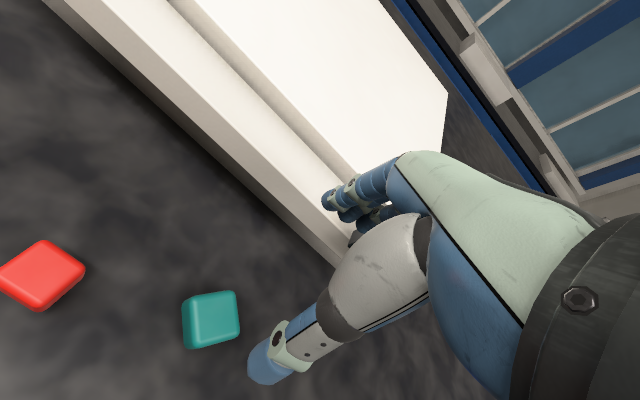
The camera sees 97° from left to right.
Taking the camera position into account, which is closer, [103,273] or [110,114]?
[103,273]

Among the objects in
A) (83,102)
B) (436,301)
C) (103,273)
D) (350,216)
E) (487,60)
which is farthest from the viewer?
(487,60)

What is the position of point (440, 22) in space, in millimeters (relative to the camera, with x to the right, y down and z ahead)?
(903, -1330, 2146)

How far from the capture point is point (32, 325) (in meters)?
0.188

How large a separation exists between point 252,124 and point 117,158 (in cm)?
13.5

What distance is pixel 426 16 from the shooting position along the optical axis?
1942mm

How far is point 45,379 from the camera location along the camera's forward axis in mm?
183

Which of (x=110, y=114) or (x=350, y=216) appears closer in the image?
(x=350, y=216)

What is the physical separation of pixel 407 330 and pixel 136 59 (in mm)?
448

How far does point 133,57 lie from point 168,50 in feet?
0.094

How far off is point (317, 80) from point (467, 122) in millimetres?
1048

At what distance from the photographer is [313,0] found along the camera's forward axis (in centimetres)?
35.7

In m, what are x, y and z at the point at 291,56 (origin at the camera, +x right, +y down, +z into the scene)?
(-0.027, -0.137, 0.274)

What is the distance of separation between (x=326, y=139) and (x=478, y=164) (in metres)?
0.923

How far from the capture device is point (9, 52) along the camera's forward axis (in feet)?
0.792

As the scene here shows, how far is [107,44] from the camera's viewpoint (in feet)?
0.919

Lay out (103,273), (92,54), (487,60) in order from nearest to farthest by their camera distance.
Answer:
(103,273) → (92,54) → (487,60)

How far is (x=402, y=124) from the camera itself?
1.244 ft

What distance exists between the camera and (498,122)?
2.191 meters

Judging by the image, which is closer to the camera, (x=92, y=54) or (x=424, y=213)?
(x=424, y=213)

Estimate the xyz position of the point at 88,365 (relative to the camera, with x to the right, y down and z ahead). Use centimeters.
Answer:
(-16.0, 11.4, 19.7)

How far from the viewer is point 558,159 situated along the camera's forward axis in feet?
9.946

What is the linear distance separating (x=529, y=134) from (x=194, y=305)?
400.1 centimetres
